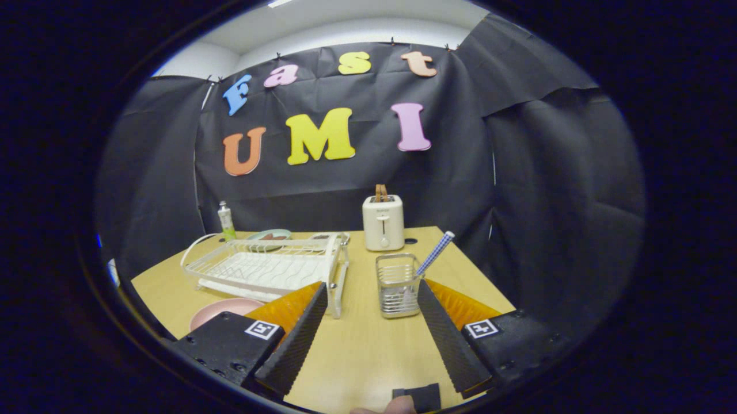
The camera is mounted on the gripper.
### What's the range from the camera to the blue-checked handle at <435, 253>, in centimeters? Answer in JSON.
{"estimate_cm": 23.8}

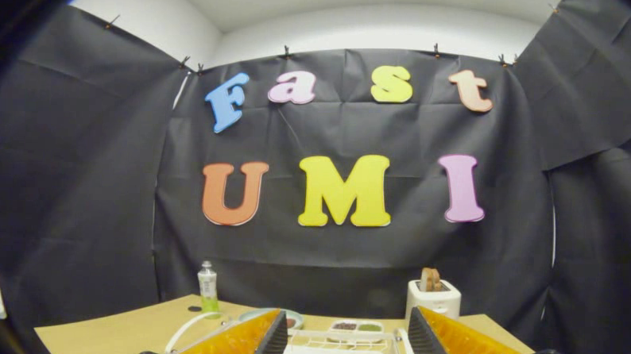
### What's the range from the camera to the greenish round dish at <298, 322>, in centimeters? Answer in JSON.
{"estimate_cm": 64.8}

